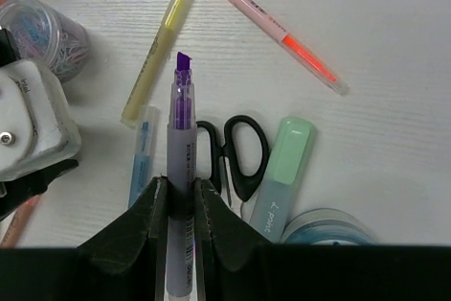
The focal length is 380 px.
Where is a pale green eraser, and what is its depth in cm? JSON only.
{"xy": [291, 151], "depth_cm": 24.9}
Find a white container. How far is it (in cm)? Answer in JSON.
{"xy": [48, 38], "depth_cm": 27.4}
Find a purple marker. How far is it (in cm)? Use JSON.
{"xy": [182, 125], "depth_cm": 13.3}
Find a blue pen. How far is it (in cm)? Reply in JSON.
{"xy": [148, 113], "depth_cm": 29.0}
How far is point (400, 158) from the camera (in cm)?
24.5
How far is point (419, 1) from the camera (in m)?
0.244
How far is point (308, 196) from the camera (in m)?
0.261
